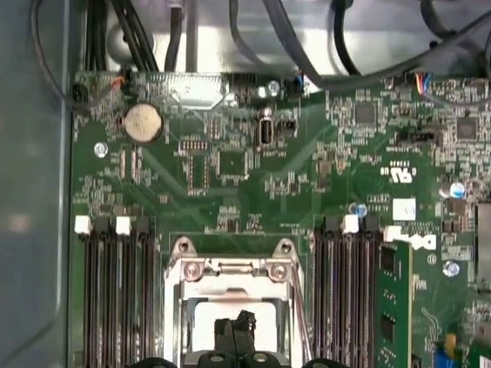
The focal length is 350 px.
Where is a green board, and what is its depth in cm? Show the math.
Position in the image: (231, 185)
Edges: (93, 111), (474, 261)
Span in pixels = √((474 − 93)² + (261 − 111)²) = 409 px
Physical span ≈ 22.8 cm
Distance = focal length × physical span ÷ span in pixels = 350 × 22.8 ÷ 409 = 19.5 cm
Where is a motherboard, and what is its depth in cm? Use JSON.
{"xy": [250, 185], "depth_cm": 19.1}
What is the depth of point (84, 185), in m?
0.19
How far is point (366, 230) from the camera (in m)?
0.17
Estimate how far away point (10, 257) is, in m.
0.14
